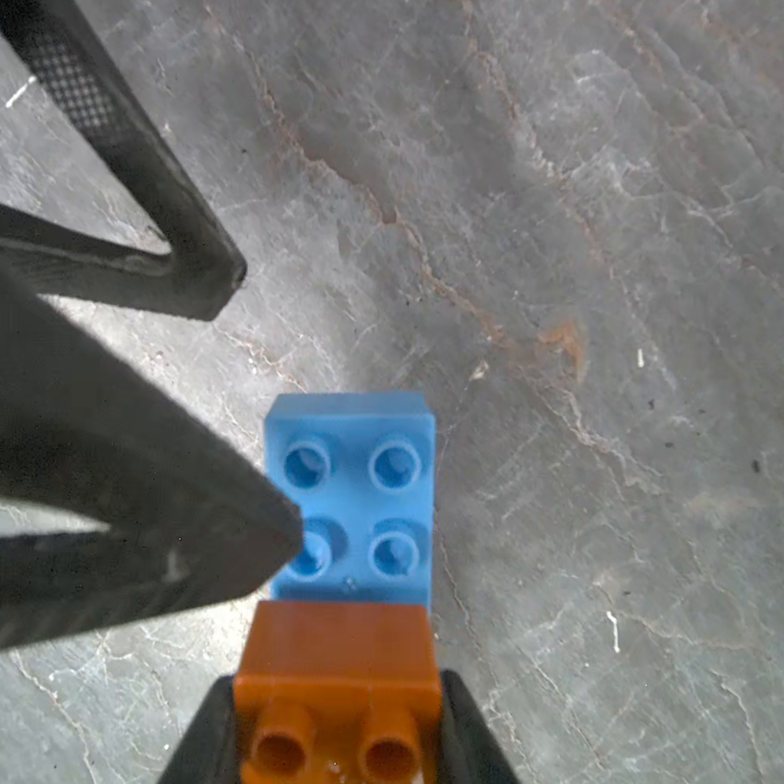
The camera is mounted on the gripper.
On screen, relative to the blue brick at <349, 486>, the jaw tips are lower.
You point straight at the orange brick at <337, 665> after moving 0 mm to the left and 16 mm up.
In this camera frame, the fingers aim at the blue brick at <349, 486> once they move up.
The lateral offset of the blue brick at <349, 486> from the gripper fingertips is 2 mm to the right.
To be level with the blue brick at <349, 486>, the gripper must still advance 19 mm.
